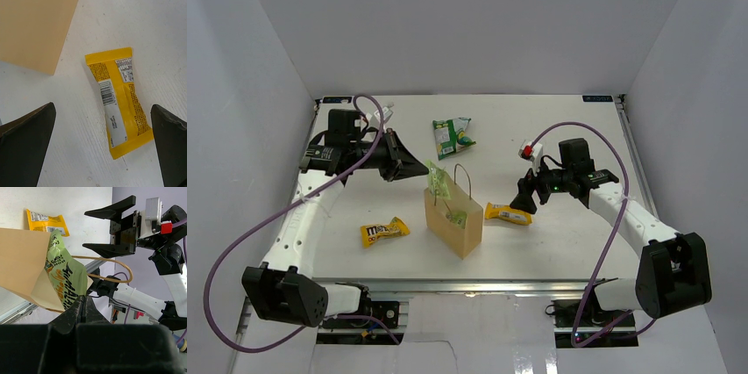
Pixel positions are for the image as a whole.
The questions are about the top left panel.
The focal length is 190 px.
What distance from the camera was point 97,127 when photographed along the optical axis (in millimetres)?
275

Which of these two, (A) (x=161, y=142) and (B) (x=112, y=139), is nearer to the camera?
(A) (x=161, y=142)

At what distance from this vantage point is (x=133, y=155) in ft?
0.849

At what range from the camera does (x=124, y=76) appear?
24.3 centimetres

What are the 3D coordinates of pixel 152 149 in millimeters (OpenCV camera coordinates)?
(79, 74, 252)

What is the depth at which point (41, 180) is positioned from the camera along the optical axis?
29.5 centimetres

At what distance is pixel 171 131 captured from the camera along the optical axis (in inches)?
3.96

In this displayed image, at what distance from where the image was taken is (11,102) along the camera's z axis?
0.317 meters

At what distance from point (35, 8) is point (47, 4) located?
2.1 cm

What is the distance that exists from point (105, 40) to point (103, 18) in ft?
0.109

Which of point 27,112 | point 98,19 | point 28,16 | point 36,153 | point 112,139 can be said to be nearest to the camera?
point 36,153

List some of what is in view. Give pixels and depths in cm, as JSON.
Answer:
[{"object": "barcoded wrapper", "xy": [119, 103], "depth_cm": 23.7}]

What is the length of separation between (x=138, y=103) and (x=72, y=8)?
0.174 meters

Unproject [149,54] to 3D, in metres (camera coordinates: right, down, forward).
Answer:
(0.079, -0.054, 0.260)

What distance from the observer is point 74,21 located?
0.968 feet

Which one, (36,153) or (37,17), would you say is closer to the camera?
(36,153)

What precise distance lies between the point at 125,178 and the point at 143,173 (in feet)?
0.083

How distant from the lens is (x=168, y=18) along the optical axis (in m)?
0.255
